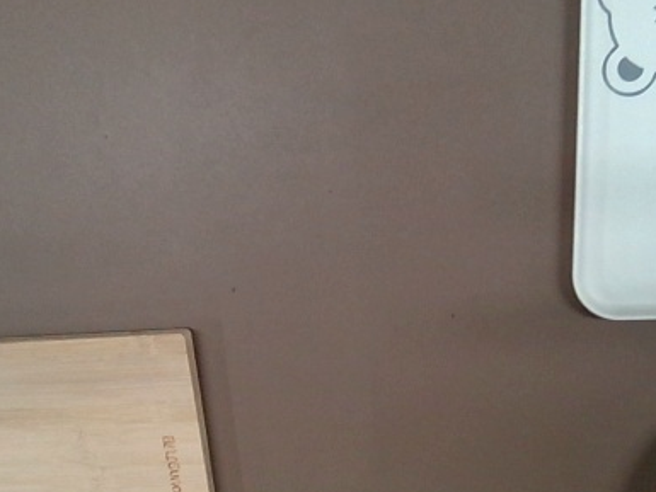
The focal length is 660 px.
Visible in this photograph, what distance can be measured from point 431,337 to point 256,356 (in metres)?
0.14

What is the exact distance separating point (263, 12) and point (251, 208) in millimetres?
137

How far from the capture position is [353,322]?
1.640 ft

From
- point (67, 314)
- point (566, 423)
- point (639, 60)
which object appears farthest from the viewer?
point (67, 314)

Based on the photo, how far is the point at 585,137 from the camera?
18.08 inches

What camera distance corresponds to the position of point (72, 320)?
0.53 metres

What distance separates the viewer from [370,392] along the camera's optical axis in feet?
1.66

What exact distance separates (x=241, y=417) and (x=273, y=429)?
0.03m

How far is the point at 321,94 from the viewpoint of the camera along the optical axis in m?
0.48

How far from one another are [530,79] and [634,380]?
23.3 cm

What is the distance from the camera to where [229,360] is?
1.693 feet

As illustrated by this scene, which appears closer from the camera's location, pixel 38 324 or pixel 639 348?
pixel 639 348

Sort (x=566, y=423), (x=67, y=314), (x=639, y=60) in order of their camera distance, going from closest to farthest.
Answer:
(x=639, y=60)
(x=566, y=423)
(x=67, y=314)

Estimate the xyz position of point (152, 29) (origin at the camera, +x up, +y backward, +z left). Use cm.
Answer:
(15.3, -48.7, 12.5)

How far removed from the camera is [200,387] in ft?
1.71

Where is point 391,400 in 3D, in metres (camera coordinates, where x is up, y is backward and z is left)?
(-0.121, -0.505, -0.049)

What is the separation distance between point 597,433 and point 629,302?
10.6 centimetres

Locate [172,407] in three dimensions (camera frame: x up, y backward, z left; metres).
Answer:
(-0.128, -0.513, 0.122)

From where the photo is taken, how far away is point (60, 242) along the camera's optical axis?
0.52 m

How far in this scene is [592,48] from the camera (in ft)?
1.48

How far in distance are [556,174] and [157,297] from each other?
311 millimetres

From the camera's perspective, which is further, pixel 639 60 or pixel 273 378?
pixel 273 378
